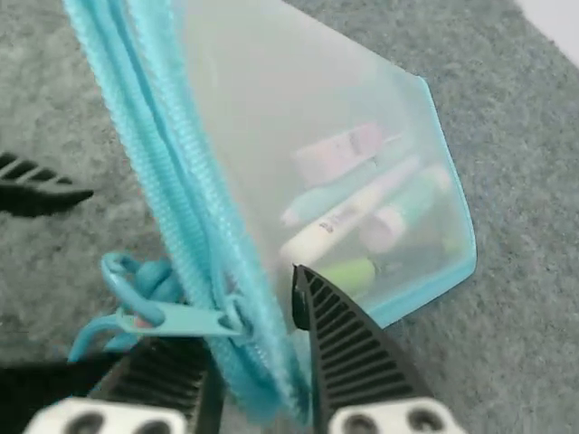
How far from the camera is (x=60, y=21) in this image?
0.763 feet

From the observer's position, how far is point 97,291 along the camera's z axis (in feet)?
0.626

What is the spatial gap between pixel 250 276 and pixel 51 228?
13.5 cm

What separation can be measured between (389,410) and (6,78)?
24.3cm

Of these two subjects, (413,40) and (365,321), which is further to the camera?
(413,40)

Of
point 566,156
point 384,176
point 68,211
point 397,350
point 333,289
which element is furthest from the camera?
point 566,156

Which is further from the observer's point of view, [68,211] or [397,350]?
[68,211]

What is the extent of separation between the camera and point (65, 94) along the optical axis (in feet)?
0.712

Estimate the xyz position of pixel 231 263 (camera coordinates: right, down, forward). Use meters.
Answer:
(-0.018, 0.012, 0.109)

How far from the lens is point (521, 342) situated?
236 millimetres

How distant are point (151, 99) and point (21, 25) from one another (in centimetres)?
17.6

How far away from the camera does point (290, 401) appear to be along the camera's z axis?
0.108 m

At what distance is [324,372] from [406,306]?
13.9 centimetres

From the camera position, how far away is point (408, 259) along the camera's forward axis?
0.222 metres

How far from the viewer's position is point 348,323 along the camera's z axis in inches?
4.12

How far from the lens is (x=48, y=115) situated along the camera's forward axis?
21.1cm

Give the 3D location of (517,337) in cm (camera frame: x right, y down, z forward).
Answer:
(12.7, 6.9, 23.6)
